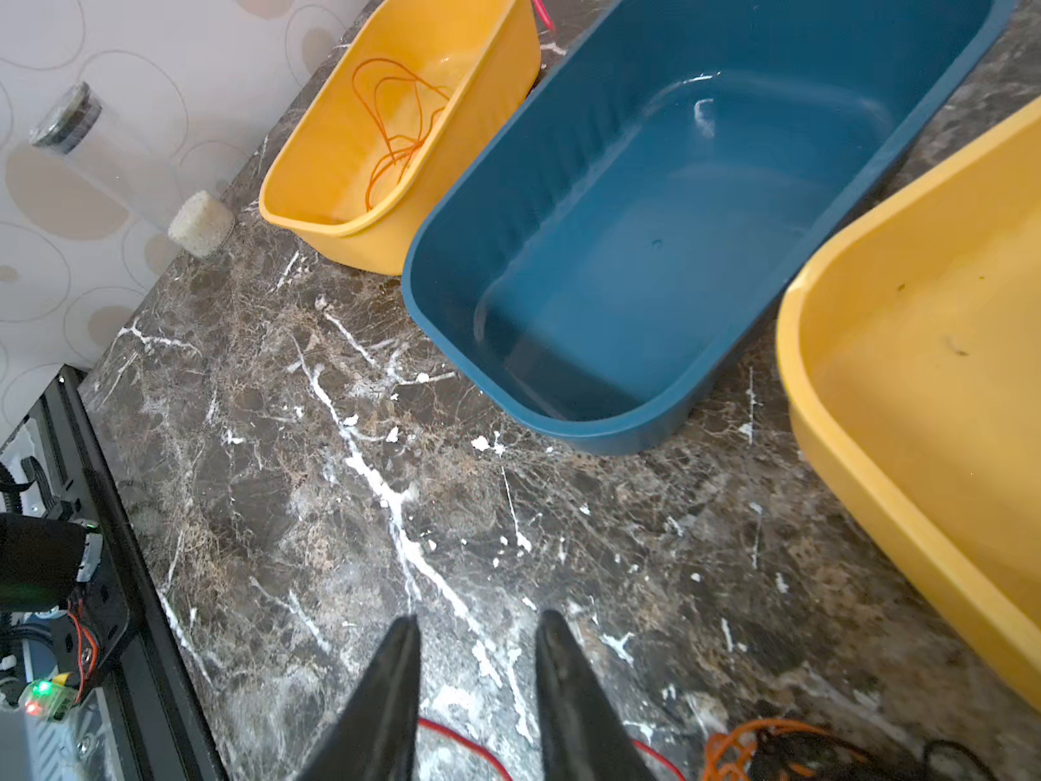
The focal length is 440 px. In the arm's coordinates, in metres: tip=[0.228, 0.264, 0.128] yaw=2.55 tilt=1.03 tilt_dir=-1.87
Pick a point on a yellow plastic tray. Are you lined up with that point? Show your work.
Yellow plastic tray: pixel (939, 327)
Going straight down, the gripper lands at: (591, 636)
Error right in the image ≈ 0.153 m
Error up in the image ≈ 0.099 m
Image right, in the arm's axes = (cos(yaw), sin(yaw)) = (cos(2.55), sin(2.55)) = (-0.830, 0.558)
Image up, in the arm's axes = (-sin(yaw), cos(yaw)) = (-0.558, -0.830)
Move = error right × image right + error up × image up = 0.153 × (-0.830, 0.558) + 0.099 × (-0.558, -0.830) = (-0.182, 0.003) m
Goal = tip + move = (0.228, 0.264) + (-0.182, 0.003) = (0.046, 0.267) m
Distance to move = √((-0.182)² + 0.003²) = 0.182 m
Lined up (within 0.02 m)? 0.182 ≥ 0.02, so no
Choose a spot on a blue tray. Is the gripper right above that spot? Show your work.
Blue tray: pixel (644, 207)
Going straight down, the gripper lands at: (591, 636)
Error right in the image ≈ 0.060 m
Error up in the image ≈ 0.204 m
Image right, in the arm's axes = (cos(yaw), sin(yaw)) = (cos(2.55), sin(2.55)) = (-0.830, 0.558)
Image up, in the arm's axes = (-sin(yaw), cos(yaw)) = (-0.558, -0.830)
Move = error right × image right + error up × image up = 0.060 × (-0.830, 0.558) + 0.204 × (-0.558, -0.830) = (-0.164, -0.136) m
Goal = tip + move = (0.228, 0.264) + (-0.164, -0.136) = (0.064, 0.128) m
Distance to move = √((-0.164)² + (-0.136)²) = 0.213 m
Lined up (within 0.02 m)? 0.213 ≥ 0.02, so no
